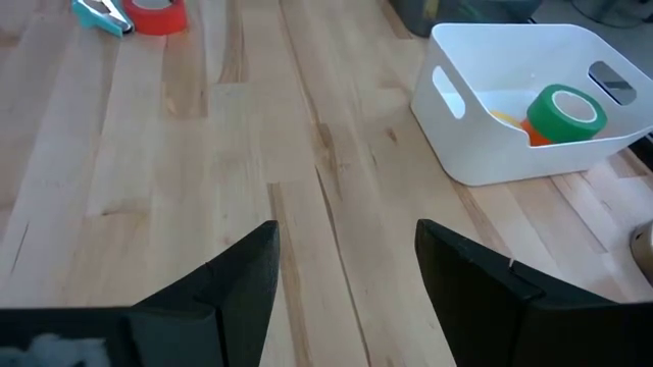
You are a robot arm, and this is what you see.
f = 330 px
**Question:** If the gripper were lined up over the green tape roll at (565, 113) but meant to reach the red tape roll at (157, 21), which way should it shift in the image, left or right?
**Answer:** left

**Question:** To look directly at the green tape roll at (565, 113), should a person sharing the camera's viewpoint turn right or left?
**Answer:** right

